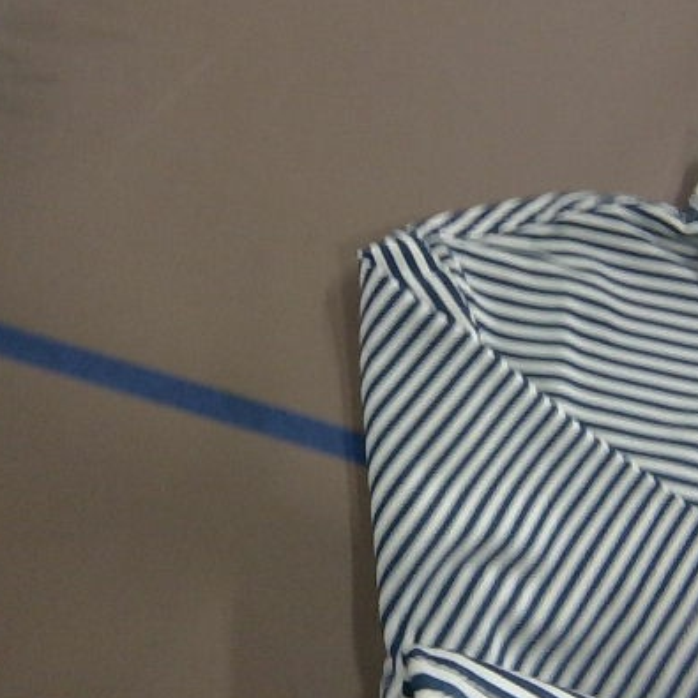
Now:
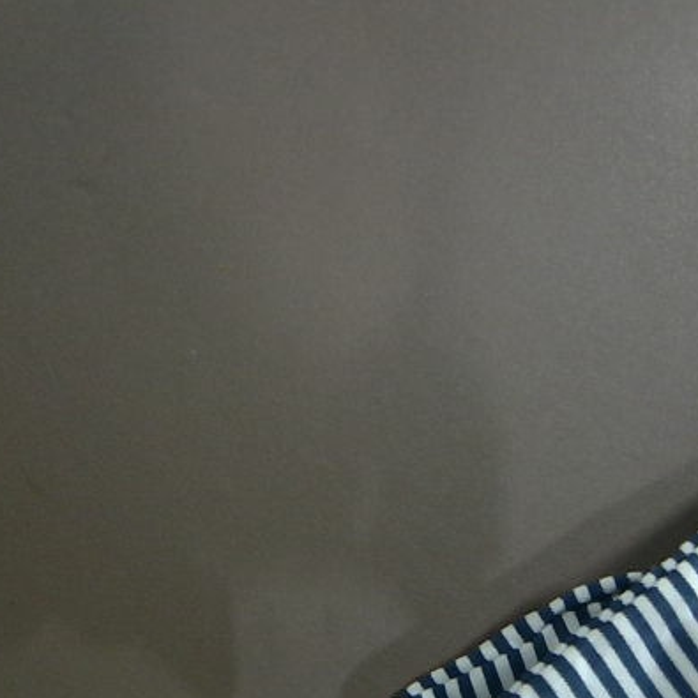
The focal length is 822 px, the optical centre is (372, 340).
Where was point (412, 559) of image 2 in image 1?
out of view
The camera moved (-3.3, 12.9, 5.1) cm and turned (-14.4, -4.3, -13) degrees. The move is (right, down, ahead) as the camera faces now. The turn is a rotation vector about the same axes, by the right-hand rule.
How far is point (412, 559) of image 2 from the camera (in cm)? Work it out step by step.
In image 1: out of view, so can't triangulate
Depth by eye ≈ 18.8 cm
